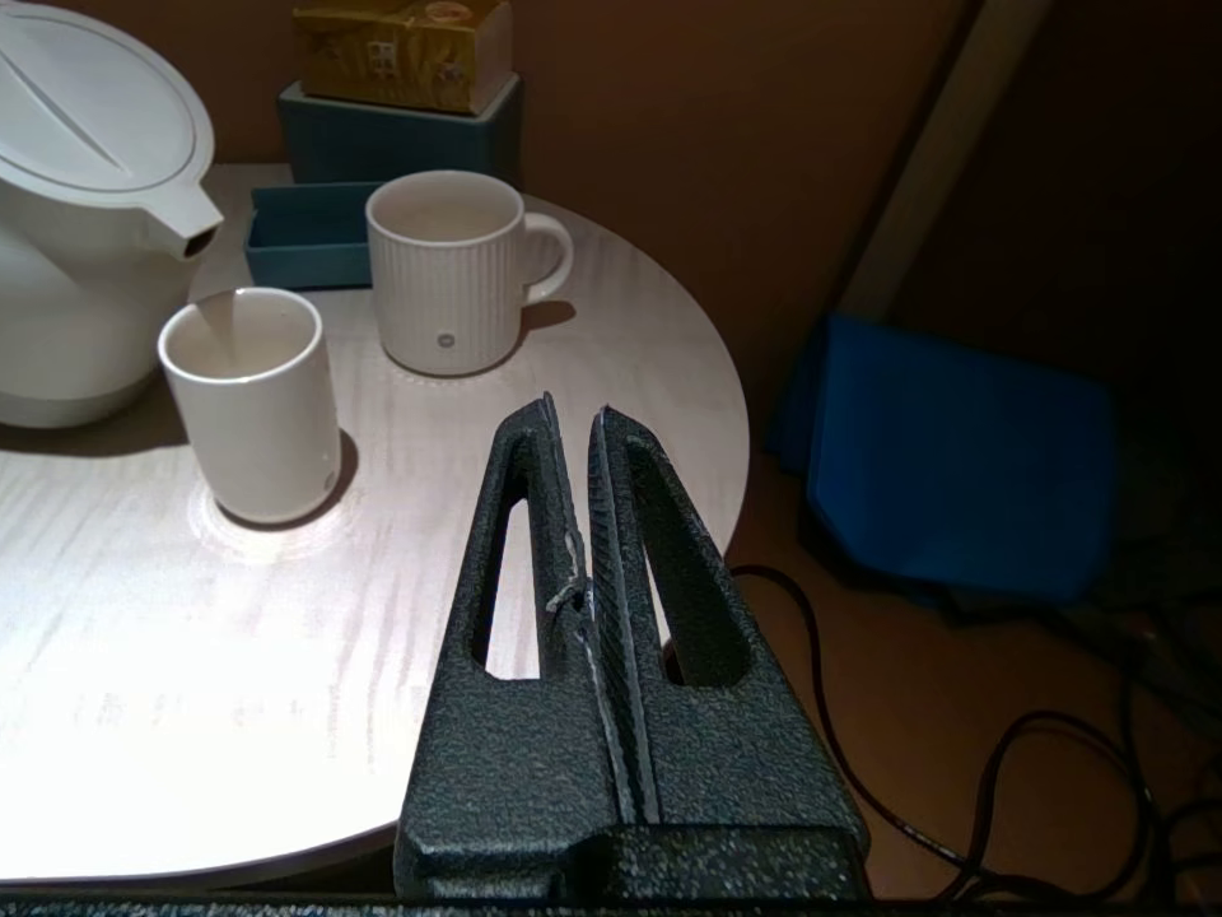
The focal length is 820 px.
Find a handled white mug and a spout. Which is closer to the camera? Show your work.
Handled white mug: at (449, 220), depth ≈ 50.6 cm
Spout: at (185, 218), depth ≈ 34.9 cm
Compare the depths: 34.9 < 50.6
Closer: spout
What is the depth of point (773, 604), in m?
0.71
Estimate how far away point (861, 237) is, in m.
0.79
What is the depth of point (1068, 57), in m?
0.62
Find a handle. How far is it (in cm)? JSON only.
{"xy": [541, 224], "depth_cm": 47.8}
